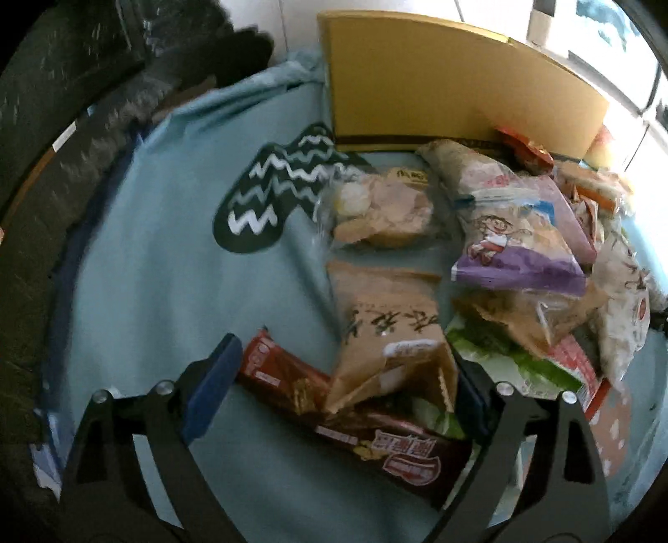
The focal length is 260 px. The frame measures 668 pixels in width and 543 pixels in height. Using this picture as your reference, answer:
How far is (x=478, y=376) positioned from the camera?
7.6cm

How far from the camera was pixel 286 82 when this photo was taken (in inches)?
10.74

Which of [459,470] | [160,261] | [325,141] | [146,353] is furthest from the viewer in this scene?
[325,141]

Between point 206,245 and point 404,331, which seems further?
point 206,245

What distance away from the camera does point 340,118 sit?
0.178 m

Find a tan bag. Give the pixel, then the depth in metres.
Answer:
[389,329], 0.086 metres

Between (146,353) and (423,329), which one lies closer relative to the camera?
(423,329)

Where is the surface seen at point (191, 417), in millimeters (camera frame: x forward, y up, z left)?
(60, -46, 43)

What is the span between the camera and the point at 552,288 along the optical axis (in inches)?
3.31

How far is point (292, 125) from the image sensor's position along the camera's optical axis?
9.31 inches

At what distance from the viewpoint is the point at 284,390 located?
0.320 feet

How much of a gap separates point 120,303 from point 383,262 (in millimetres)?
187

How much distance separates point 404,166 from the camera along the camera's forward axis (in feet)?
0.647

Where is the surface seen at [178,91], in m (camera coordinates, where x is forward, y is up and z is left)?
(0.268, 0.267, 0.234)

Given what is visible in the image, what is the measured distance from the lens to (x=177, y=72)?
9.58 inches

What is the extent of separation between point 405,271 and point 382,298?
43 mm

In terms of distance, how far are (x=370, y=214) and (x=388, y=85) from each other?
10.4 centimetres

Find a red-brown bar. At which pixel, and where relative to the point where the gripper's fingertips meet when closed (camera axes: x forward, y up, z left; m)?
(376, 435), offset (-0.050, -0.028, -0.016)
